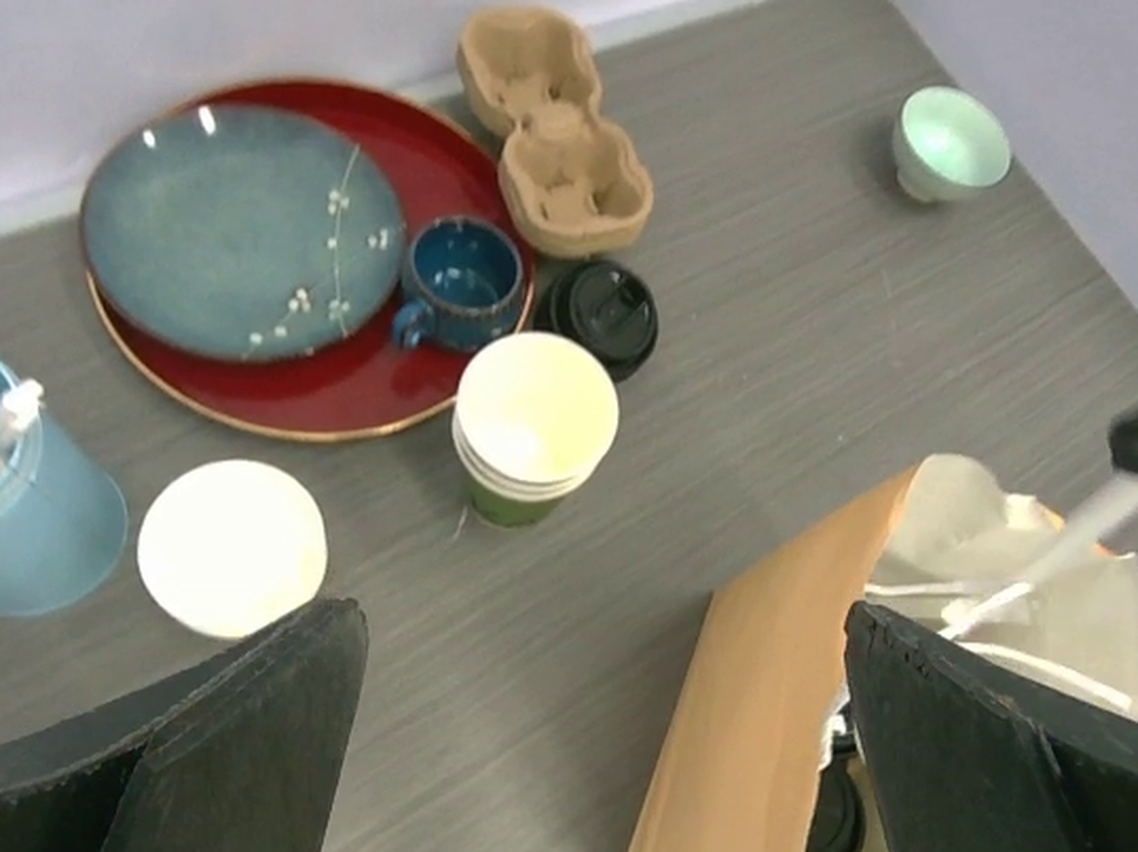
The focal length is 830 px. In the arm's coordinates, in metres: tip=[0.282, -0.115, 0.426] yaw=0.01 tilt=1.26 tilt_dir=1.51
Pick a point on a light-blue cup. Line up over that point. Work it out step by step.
Light-blue cup: at (39, 538)
Spot straight below the gripper: (473, 775)
Error right in the picture ≈ -0.233 m
Error up in the picture ≈ 0.104 m
Picture right, in the arm's axes = (cos(yaw), sin(yaw)) = (cos(0.01), sin(0.01)) = (1.000, 0.010)
Picture up, in the arm's axes = (-sin(yaw), cos(yaw)) = (-0.010, 1.000)
Move = error right · picture right + error up · picture up = -0.233 · (1.000, 0.010) + 0.104 · (-0.010, 1.000) = (-0.234, 0.102) m
Goal = tip + move = (0.282, -0.115) + (-0.234, 0.102) = (0.048, -0.013) m
Distance to move = √((-0.234)² + 0.102²) = 0.255 m
Lined up already (within 0.02 m)? 0.255 ≥ 0.02, so no
